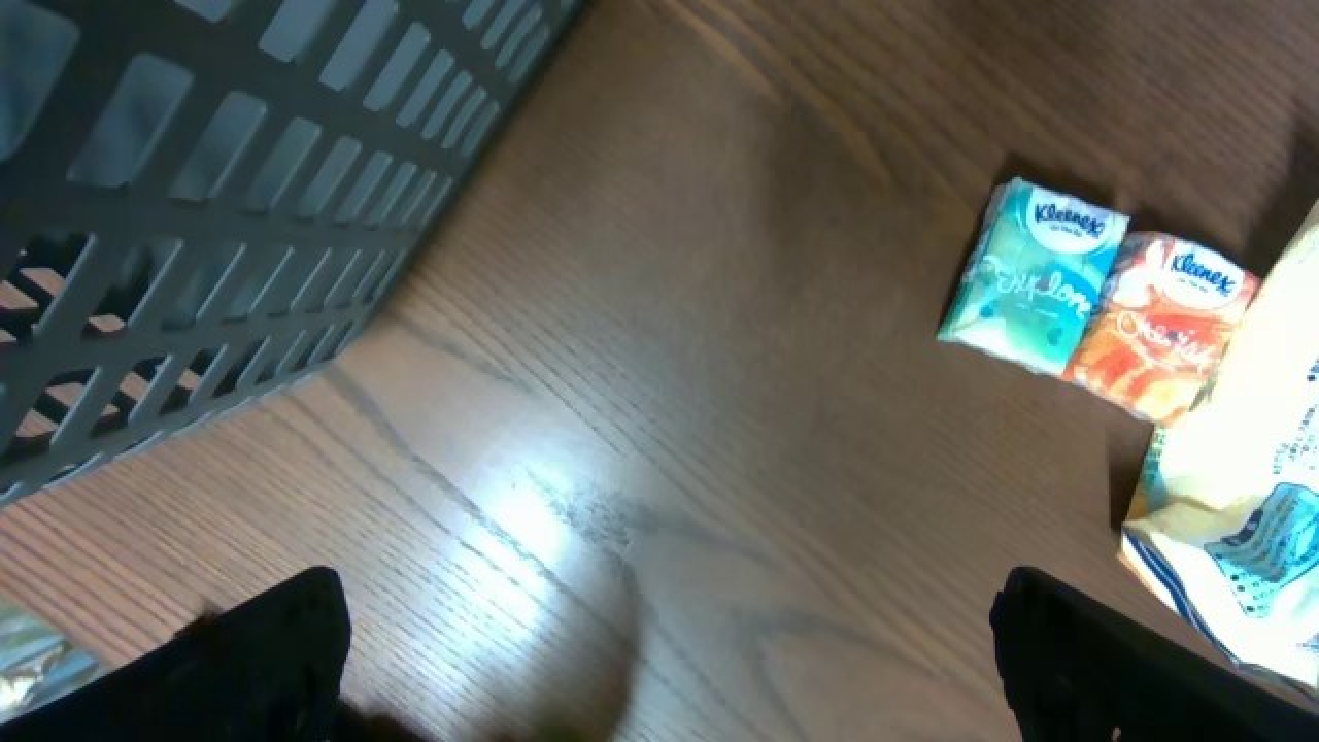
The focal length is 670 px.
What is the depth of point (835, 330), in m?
0.320
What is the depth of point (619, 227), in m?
0.318
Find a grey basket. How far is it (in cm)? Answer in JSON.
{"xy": [244, 137], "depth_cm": 15.2}
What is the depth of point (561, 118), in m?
0.313
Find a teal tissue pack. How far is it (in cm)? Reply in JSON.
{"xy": [1052, 238], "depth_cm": 28.1}
